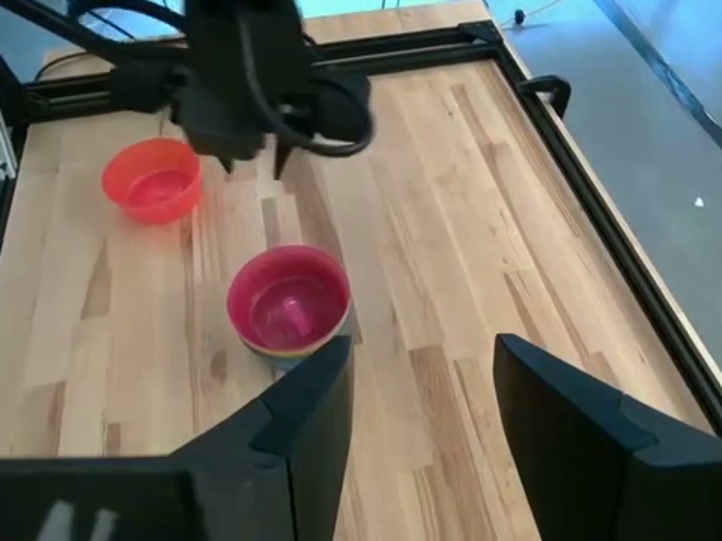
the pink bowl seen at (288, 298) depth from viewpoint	52.0 centimeters
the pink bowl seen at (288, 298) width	12.1 centimeters
